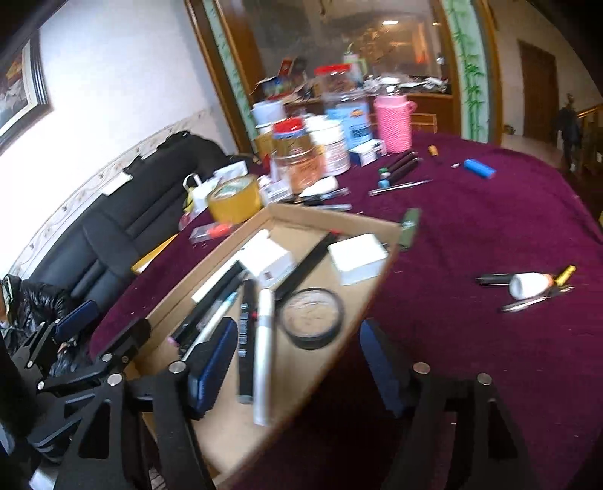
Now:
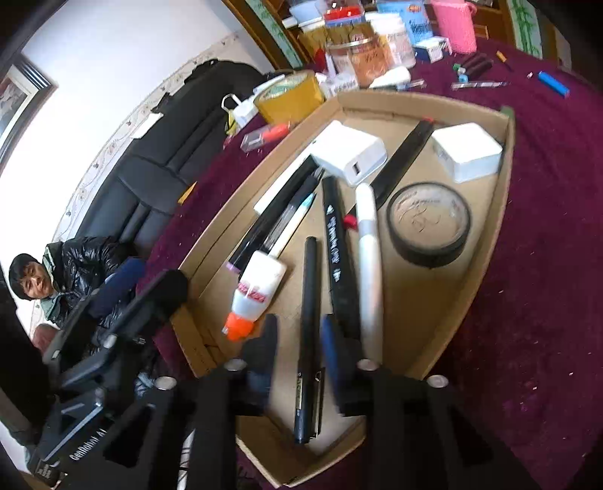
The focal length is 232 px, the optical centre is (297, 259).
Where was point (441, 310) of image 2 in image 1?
[315, 379]
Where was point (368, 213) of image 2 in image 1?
[266, 311]
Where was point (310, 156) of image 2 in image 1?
[237, 262]
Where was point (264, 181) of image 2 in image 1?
[202, 277]
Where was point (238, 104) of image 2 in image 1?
[198, 185]
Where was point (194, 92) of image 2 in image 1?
[163, 161]
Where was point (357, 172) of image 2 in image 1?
[268, 278]
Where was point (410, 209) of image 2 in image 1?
[302, 307]
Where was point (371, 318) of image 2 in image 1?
[259, 383]
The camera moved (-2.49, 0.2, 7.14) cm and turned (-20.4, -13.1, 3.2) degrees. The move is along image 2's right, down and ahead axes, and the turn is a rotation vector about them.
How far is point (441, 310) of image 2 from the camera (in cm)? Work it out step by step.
Match in image 1: (315, 379)
Lens distortion: too large to triangulate
Depth ≈ 11.6 cm
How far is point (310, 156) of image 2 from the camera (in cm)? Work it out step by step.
Match in image 1: (237, 262)
Lens distortion: too large to triangulate
Depth ≈ 21.8 cm
